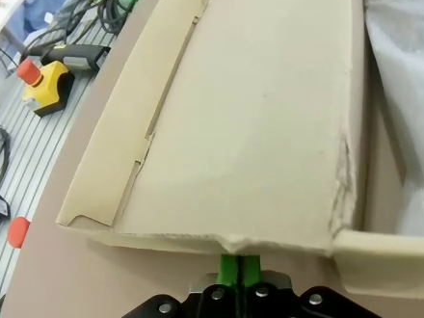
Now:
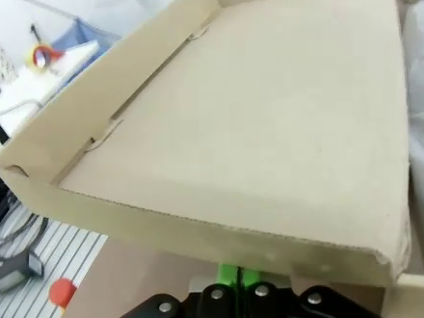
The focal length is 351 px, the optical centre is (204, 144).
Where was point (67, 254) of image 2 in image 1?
[30, 189]
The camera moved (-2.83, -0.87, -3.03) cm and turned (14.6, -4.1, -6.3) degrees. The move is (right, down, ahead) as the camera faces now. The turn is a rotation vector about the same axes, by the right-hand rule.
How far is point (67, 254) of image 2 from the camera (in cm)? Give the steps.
Match in image 1: (30, 189)
Lens distortion: too large to triangulate
Estimated depth ≈ 50.0 cm
